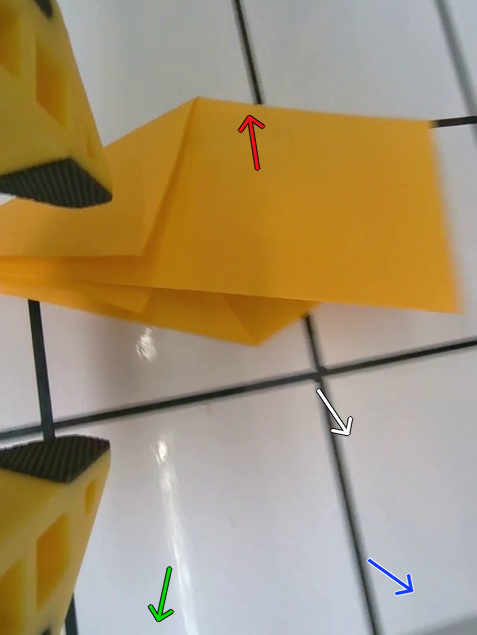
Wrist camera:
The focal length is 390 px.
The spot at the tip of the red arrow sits one hundred sixty millimetres from the camera.
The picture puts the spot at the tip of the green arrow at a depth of one hundred thirty millimetres.
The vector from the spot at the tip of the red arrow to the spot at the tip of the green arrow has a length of one hundred eighty-eight millimetres.
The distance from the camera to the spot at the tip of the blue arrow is one hundred forty-one millimetres.
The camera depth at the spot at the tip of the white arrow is one hundred forty-eight millimetres.
